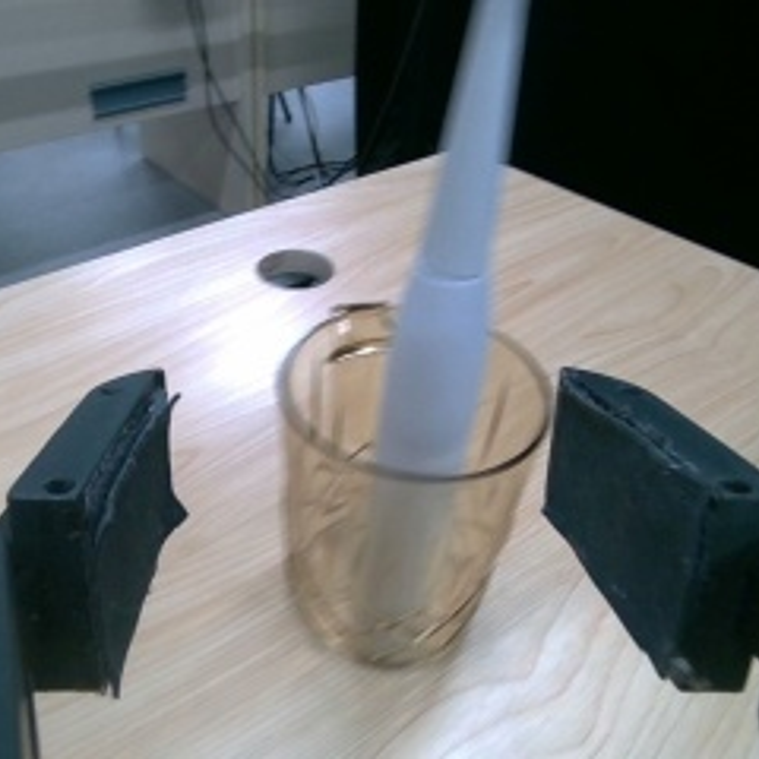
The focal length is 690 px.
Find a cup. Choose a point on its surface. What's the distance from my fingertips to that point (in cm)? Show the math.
Where the fingertips would meet: pixel (347, 425), depth ~ 11.4 cm
Cup: pixel (387, 573), depth ~ 19.7 cm
Ahead = object depth - fingertip depth = 19.7 - 11.4 = 8.3 cm
Right of the fingertips ~ 1.9 cm
Down from the fingertips ~ 4.8 cm
Distance = sqrt(ahead**2 + right**2 + down**2) = sqrt(8.3**2 + 1.9**2 + 4.8**2) = 9.8 cm
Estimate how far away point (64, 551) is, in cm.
7.0
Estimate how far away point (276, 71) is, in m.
1.51
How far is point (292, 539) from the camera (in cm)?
22.6
